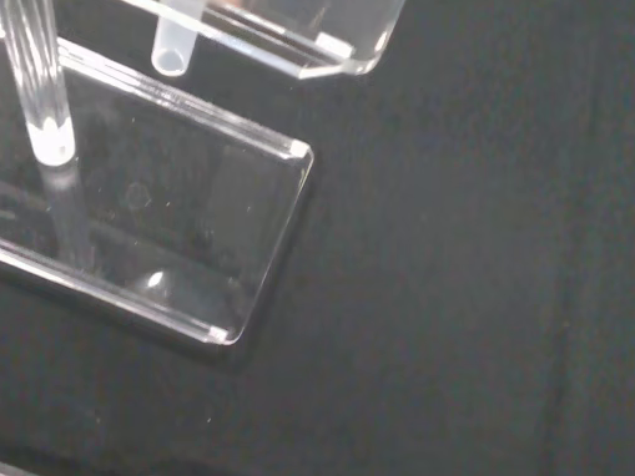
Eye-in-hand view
1. Give me the depth of the spot at pixel column 252, row 370.
The camera is 30.0 cm from the spot at pixel column 252, row 370.
2. Given the spot at pixel column 77, row 459 and the spot at pixel column 588, row 234, return the one farther from the camera.
the spot at pixel column 588, row 234
3. So how far is the spot at pixel column 15, row 447 from the spot at pixel column 409, row 249?
That's roughly 17.5 cm.
4. Please estimate how far the spot at pixel column 102, row 175 lies from the spot at pixel column 252, row 370.
Looks like 10.2 cm.
5. How far off is the spot at pixel column 588, row 234 from the spot at pixel column 77, row 459?
I get 24.1 cm.
6. Looking at this photo, is the spot at pixel column 102, row 175 farther from the camera than the spot at pixel column 15, row 447? Write 1 for yes and 0 for no.
1
7. How far from the camera would you say the spot at pixel column 409, row 249 is?
Somewhere near 33.5 cm.
8. Looking at this photo, what's the depth of the spot at pixel column 303, row 127?
It's roughly 34.5 cm from the lens.
